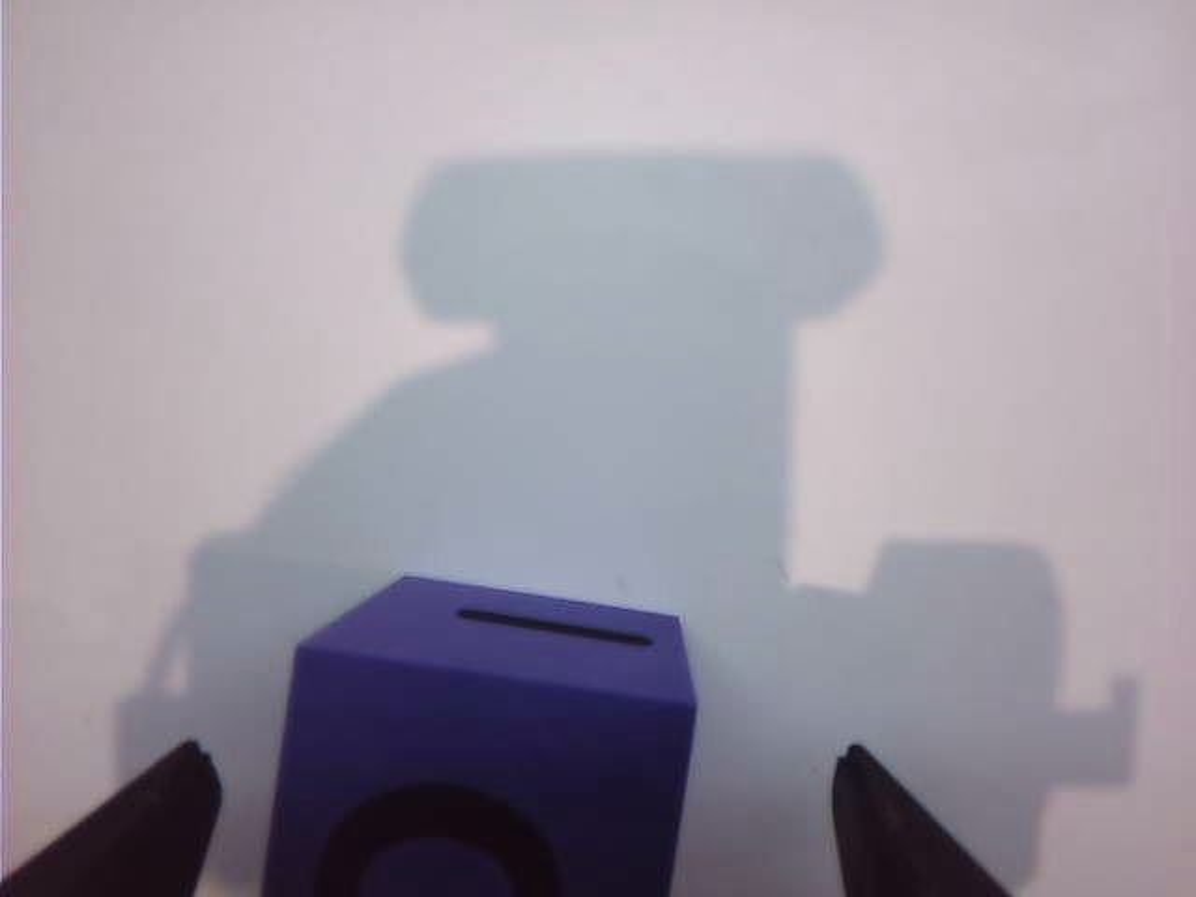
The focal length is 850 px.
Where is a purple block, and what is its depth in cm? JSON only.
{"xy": [488, 742], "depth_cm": 10.3}
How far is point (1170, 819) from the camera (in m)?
0.154
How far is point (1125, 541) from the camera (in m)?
0.153
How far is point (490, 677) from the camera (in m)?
0.104
